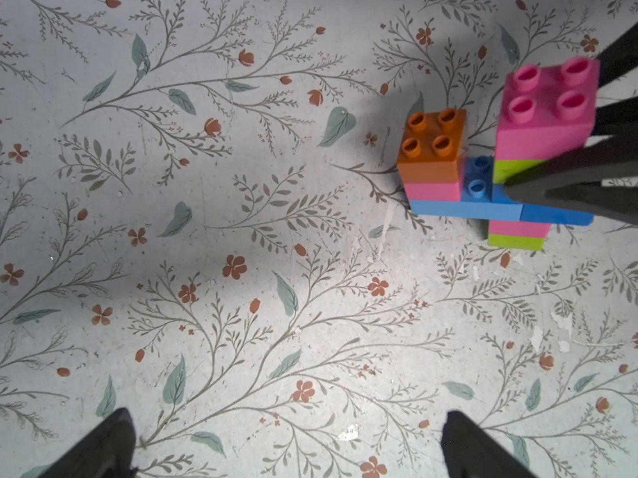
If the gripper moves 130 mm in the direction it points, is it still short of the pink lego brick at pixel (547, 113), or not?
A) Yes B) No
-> B
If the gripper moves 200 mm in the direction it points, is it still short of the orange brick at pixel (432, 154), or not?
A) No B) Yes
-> A
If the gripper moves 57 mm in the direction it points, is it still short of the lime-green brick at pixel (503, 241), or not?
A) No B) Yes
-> B
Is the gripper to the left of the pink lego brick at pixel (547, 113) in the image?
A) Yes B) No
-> A
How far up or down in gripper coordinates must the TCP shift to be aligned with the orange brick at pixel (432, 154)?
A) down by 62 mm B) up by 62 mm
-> B
